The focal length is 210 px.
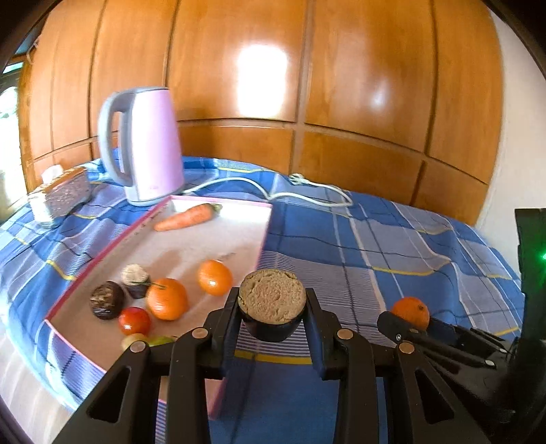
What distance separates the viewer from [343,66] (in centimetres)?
37.6

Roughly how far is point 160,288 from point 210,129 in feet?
1.602

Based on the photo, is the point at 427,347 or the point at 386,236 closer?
the point at 427,347

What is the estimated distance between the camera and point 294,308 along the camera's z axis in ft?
0.312

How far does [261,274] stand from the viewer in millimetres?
109

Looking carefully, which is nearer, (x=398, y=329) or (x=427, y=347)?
(x=427, y=347)

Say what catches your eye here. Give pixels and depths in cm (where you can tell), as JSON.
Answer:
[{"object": "tomato", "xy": [134, 320], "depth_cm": 14.1}, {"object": "carrot", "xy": [186, 218], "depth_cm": 30.3}, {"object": "pink tray", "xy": [261, 234]}, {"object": "pink kettle", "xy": [143, 146], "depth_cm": 31.5}, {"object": "glittery box", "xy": [65, 196]}]

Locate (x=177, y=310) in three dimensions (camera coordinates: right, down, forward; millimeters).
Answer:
(-82, 63, 163)

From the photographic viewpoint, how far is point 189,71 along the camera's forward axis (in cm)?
40.9

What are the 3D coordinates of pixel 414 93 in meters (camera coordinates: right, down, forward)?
(0.398, -0.401, 0.374)

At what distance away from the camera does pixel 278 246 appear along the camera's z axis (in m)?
0.304

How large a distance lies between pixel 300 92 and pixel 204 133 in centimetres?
28.2

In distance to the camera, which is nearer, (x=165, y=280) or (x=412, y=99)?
(x=165, y=280)

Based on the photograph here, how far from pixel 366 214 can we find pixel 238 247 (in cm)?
29.4

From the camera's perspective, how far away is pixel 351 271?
272 mm

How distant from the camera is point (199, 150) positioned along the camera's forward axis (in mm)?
538

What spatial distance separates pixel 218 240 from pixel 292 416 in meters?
0.238

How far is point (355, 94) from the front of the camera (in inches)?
16.33
